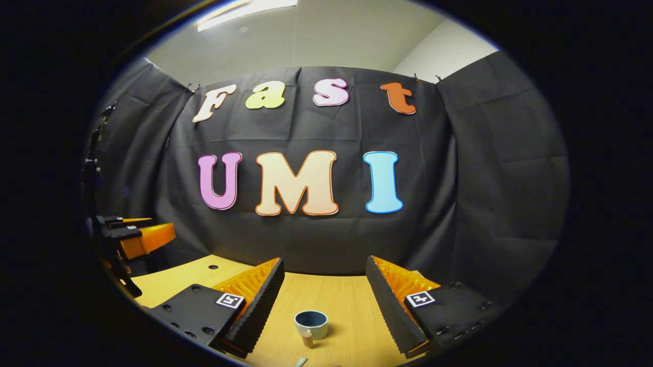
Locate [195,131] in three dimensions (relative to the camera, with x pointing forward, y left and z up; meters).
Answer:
(0.594, 0.687, 0.337)

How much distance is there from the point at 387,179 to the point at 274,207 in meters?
0.512

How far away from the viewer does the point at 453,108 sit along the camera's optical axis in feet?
2.226

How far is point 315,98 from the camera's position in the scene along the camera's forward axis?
2.434 feet

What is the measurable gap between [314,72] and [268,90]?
1.024ft

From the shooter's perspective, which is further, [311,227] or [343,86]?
[343,86]

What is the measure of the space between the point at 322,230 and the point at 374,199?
10.32 inches

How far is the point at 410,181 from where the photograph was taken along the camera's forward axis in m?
0.675

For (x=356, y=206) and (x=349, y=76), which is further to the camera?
(x=349, y=76)

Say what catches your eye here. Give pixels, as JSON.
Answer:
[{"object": "desk", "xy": [352, 315]}, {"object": "cup", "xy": [311, 324]}]

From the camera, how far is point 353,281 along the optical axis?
58.4cm

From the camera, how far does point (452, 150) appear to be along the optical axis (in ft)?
2.249

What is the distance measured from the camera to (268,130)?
0.690 metres

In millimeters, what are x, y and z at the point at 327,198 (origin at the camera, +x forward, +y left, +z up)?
(679, -2, -47)

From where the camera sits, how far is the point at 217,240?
0.640 metres

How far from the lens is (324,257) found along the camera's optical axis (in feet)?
2.192

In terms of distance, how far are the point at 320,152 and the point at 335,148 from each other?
0.236ft
